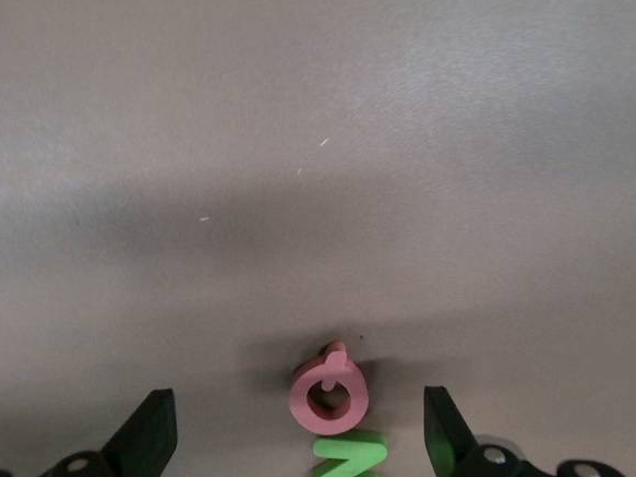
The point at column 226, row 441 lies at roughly 7 inches from the camera.
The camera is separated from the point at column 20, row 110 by 6 inches.
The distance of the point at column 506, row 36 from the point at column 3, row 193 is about 8 inches.
